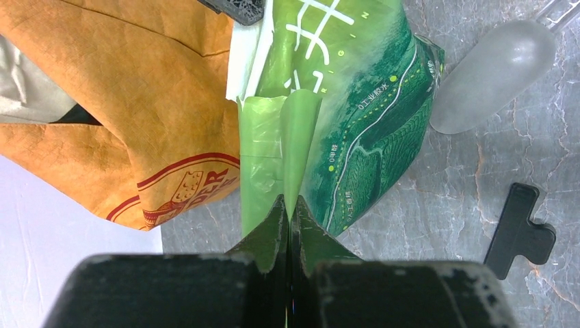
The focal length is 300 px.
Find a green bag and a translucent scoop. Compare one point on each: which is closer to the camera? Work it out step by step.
Green bag: at (347, 54), depth: about 18.3 cm
Translucent scoop: at (508, 61), depth: about 24.1 cm
Compare the depths: 18.3 < 24.1
Closer to the camera: green bag
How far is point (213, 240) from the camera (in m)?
0.517
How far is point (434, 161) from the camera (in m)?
0.320
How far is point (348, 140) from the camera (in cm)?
20.4
